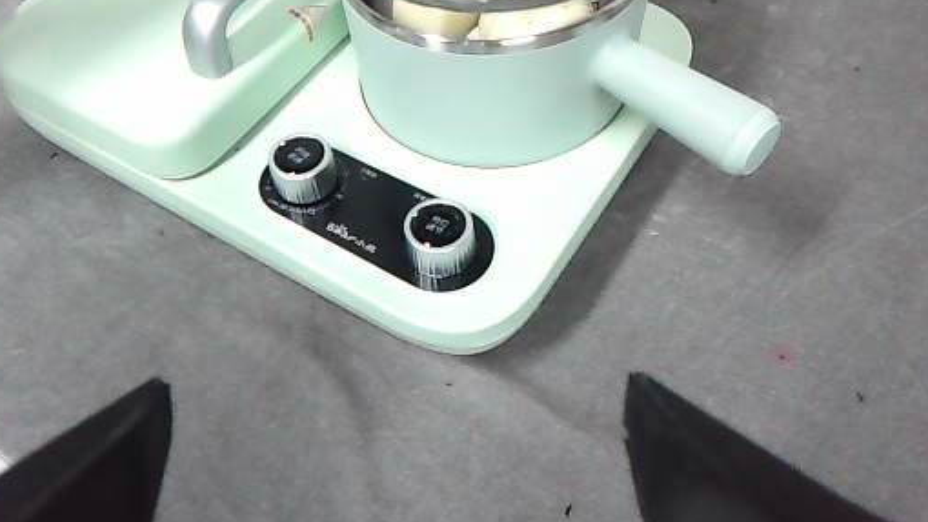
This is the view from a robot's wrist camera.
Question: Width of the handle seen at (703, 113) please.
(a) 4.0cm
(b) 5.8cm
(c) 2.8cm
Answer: (c) 2.8cm

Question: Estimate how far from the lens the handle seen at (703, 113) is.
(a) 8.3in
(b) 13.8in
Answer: (b) 13.8in

